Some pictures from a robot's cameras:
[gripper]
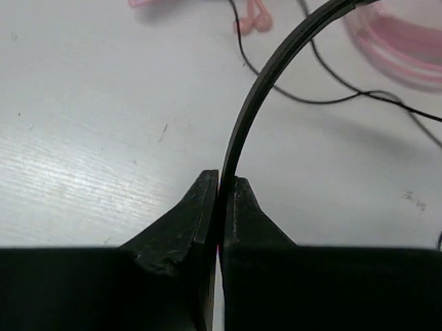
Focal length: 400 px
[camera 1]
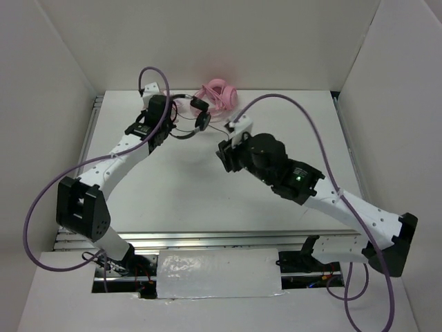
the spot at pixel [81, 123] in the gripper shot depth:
13.7 in
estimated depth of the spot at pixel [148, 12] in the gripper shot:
14.3 in
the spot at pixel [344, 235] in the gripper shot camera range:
14.2 in
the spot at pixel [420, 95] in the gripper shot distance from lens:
15.0 in
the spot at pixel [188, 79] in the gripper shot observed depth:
14.2 in
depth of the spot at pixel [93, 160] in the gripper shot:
13.6 in
